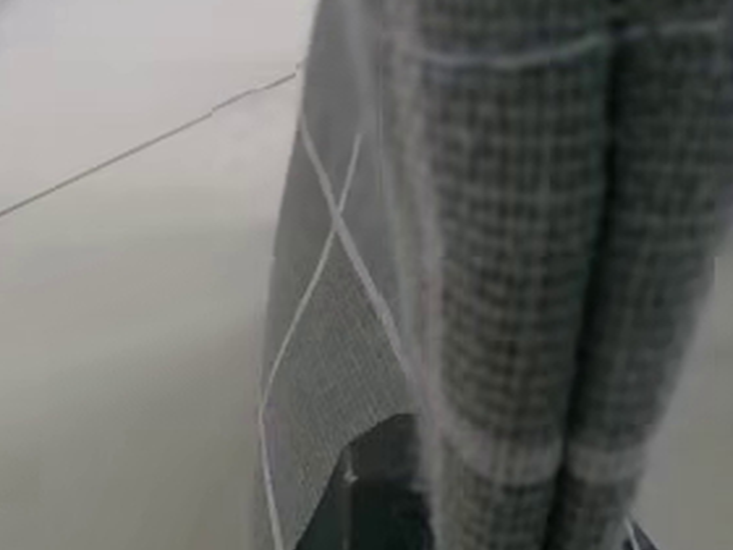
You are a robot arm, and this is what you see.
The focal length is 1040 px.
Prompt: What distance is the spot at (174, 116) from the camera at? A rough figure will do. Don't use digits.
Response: thirty-eight centimetres

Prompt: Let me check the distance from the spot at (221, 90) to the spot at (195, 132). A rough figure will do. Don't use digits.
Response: four centimetres

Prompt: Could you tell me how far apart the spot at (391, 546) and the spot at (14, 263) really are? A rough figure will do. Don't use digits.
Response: twenty-four centimetres

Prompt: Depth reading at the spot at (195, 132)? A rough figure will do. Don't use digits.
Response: thirty-seven centimetres

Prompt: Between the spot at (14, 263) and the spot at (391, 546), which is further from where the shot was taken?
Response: the spot at (14, 263)

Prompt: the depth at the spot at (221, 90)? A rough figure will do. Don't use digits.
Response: forty centimetres

